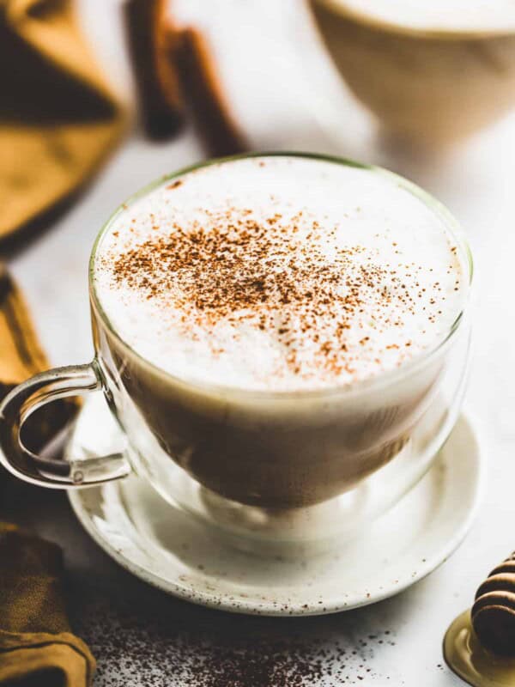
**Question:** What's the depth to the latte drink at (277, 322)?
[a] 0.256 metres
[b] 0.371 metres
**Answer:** [b] 0.371 metres

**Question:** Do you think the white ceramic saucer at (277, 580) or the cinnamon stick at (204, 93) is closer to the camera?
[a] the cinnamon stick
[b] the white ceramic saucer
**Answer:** [b] the white ceramic saucer

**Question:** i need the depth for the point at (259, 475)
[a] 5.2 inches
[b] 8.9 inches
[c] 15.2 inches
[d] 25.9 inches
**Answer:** [c] 15.2 inches

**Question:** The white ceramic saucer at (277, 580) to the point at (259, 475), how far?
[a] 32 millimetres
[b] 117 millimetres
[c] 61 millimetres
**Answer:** [a] 32 millimetres

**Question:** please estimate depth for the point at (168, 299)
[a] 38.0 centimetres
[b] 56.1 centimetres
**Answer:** [a] 38.0 centimetres

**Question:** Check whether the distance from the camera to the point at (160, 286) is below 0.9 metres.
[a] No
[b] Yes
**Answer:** [b] Yes

